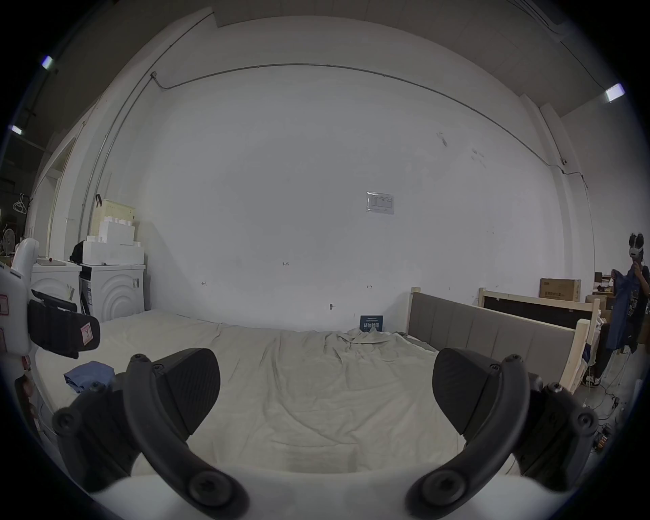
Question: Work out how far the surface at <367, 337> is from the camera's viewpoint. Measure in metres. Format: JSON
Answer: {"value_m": 1.2}

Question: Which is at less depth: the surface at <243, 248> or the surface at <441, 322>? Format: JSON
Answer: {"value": "surface at <441, 322>"}

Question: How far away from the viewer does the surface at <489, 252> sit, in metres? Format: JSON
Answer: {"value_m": 1.5}

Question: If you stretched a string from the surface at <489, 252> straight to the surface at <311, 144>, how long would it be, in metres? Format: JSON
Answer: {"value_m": 1.9}

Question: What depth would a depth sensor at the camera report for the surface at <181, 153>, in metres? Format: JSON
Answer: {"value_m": 1.3}

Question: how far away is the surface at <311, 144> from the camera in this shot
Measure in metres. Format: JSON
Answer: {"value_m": 1.4}

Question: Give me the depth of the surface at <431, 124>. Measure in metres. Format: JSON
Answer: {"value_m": 1.5}

